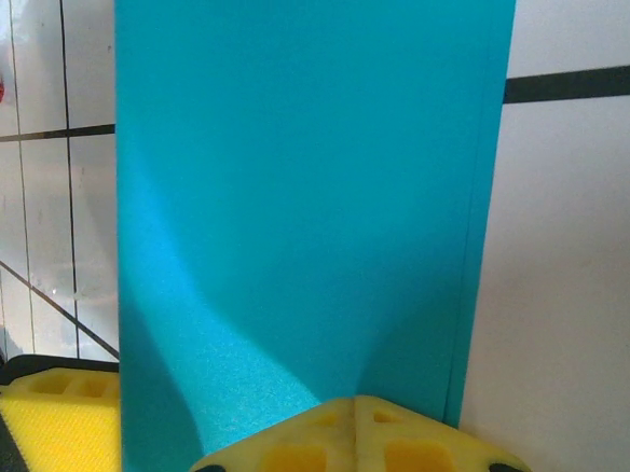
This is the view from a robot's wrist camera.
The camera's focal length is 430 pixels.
[request] How much space is there between your fingertips and the teal paper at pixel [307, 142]? A rough figure will do.
[reply] 60 mm
